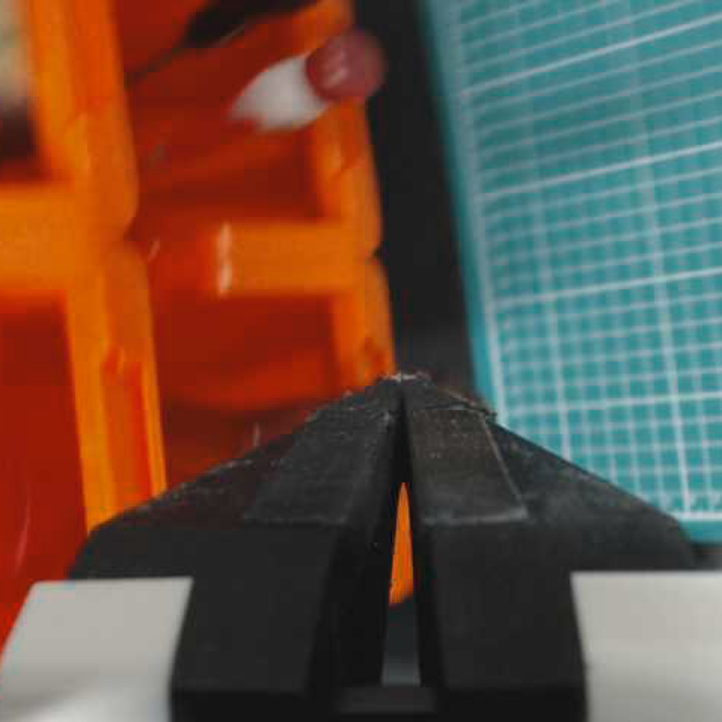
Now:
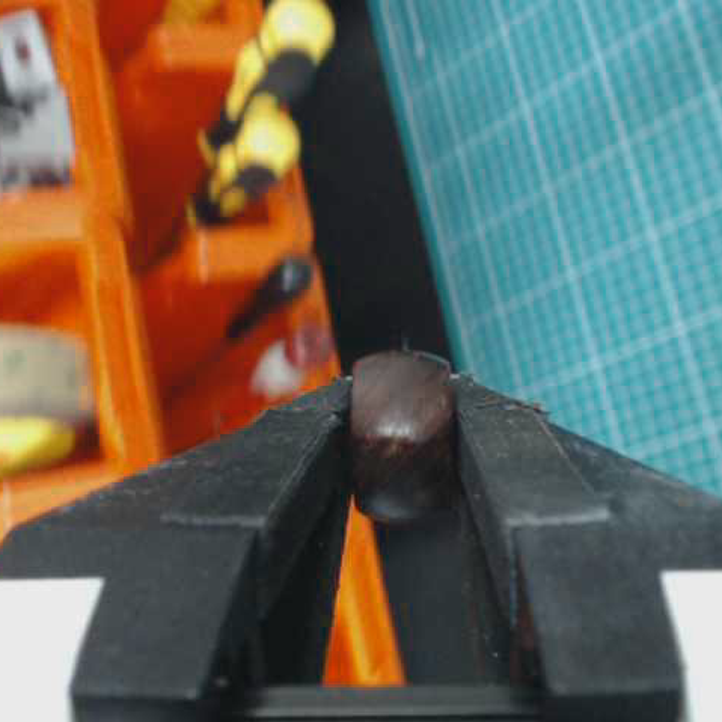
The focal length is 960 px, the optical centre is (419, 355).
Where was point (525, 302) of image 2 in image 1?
[544, 76]
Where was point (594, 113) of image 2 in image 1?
out of view
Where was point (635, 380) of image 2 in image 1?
[677, 197]
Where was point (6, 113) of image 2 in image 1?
out of view
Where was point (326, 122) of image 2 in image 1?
out of view
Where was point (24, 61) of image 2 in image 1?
out of view
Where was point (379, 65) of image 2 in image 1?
out of view
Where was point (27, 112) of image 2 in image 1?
out of view
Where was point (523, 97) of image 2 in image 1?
out of view
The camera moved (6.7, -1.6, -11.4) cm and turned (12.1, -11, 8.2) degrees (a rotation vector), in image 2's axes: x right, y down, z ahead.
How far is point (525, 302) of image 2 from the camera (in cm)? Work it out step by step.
Match in image 1: (544, 76)
Lens distortion: small
Without the rotation = (544, 76) rotated by (-12.1, 11, -8.2) degrees = (702, 251)
Parallax in x = 702 - 525 = 177 px
Pixels from centre = 702 - 419 = 283 px
Depth = (focal length * move right - pixels from centre * move ahead) / parallax = (960 * 6.7 - 283 * (-11.4)) / 177 = (6432 - (-3226.2)) / 177 = 9658.2 / 177 = 54.6 cm
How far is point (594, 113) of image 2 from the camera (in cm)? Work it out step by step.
Match in image 1: out of view, so can't triangulate
Estimated depth ~ 52.6 cm
